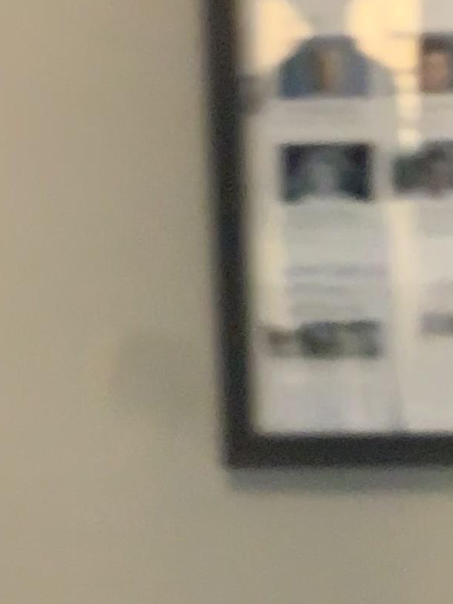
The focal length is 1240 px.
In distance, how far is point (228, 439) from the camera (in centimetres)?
190

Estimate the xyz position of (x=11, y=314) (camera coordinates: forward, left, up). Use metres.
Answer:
(1.91, 0.33, -0.02)

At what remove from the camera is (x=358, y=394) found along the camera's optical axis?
1.86m

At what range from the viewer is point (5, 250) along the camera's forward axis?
74.3 inches

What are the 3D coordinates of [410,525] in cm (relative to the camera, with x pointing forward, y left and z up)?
(191, -29, -35)

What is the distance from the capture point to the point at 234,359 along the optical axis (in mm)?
1882

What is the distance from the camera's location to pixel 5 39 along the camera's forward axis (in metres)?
1.83

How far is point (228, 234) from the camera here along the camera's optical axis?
1856mm

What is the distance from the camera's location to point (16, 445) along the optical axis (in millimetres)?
1951

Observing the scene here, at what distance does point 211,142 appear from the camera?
1.84 metres

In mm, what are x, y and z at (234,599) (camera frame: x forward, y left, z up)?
(1973, -12, -477)

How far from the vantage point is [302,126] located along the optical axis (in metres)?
1.79
